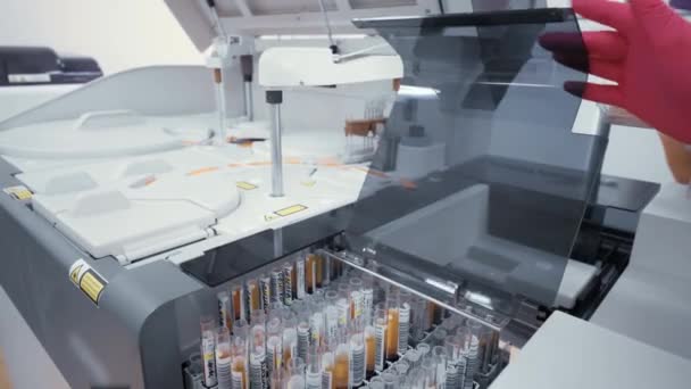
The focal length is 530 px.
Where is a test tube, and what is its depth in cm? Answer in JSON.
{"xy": [380, 336], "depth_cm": 61.4}
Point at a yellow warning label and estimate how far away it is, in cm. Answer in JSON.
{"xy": [88, 280], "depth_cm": 62.7}
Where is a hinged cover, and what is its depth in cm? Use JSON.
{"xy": [481, 155], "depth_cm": 69.3}
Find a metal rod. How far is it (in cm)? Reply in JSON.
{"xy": [276, 151], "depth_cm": 90.9}
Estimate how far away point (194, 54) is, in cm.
213.5
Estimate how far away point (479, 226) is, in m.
0.70
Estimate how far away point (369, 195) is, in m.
0.79
